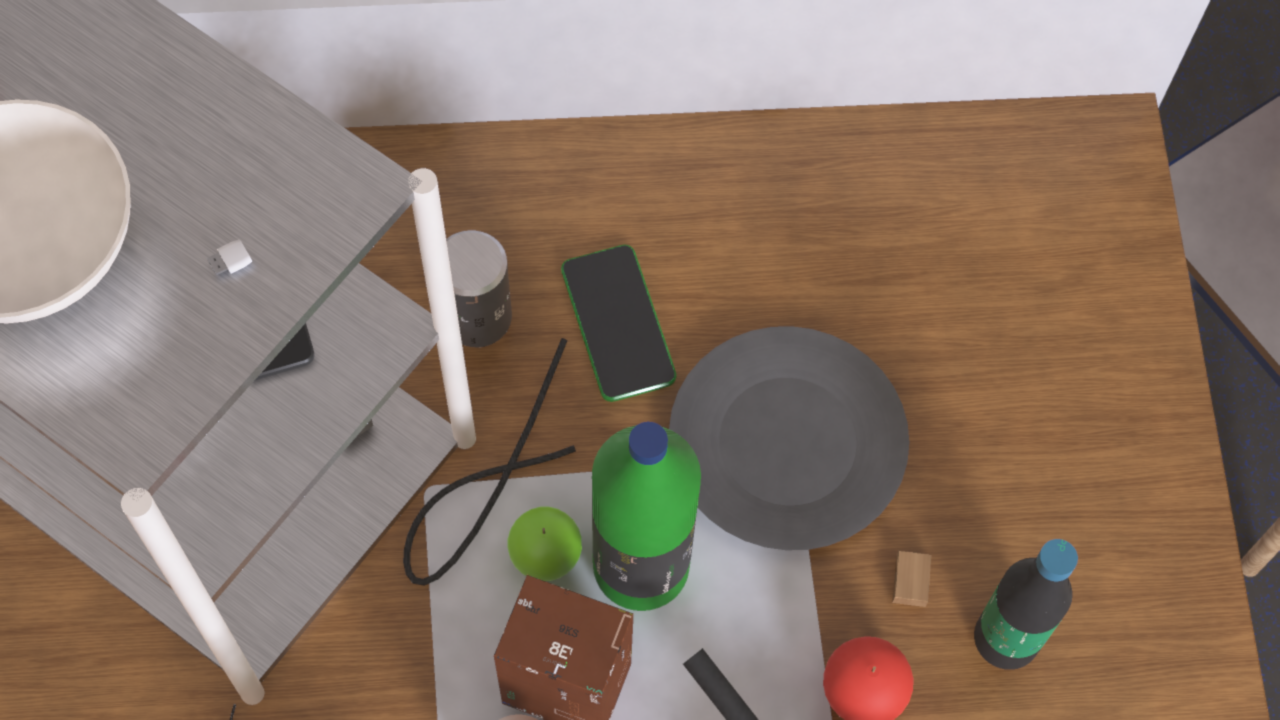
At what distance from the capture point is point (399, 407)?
1937 millimetres

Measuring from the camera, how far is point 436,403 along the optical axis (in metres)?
1.953

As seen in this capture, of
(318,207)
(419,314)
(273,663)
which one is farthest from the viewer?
(273,663)

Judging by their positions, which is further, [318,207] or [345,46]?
[345,46]

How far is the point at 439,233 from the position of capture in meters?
1.539

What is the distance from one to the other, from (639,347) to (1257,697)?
0.642 meters

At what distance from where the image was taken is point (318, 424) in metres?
1.666

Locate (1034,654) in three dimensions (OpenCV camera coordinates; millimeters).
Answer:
(346, 258, 1831)

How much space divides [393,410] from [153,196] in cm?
50.6

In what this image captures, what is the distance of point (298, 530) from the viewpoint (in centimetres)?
188.7

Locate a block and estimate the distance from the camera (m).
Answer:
(912, 578), 1.875 m

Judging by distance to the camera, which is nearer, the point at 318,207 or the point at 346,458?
the point at 318,207

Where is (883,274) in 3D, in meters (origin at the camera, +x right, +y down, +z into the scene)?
(0.235, -0.083, 2.014)

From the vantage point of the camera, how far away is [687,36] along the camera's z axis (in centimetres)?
195.3

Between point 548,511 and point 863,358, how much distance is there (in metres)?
0.338

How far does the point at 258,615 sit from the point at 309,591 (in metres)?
0.049

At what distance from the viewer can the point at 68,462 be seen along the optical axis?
165.0cm

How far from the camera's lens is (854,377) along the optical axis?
1957 mm

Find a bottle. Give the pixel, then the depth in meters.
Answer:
(644, 515), 1.654 meters
